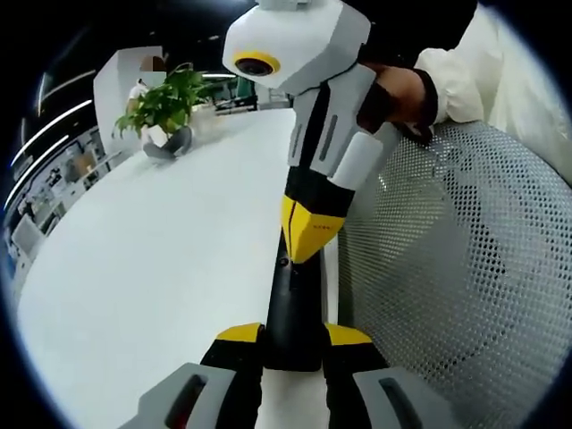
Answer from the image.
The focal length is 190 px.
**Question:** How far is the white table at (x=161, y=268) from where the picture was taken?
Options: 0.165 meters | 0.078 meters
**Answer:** 0.165 meters

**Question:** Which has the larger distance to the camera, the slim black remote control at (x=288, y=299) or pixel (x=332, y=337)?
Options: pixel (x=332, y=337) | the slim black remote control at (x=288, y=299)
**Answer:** the slim black remote control at (x=288, y=299)

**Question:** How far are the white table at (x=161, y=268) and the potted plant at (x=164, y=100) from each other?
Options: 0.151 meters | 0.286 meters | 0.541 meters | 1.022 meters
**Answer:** 0.541 meters

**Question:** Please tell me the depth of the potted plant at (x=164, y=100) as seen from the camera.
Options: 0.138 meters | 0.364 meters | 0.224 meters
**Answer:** 0.364 meters

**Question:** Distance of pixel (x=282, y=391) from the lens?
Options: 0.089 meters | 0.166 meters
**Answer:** 0.089 meters

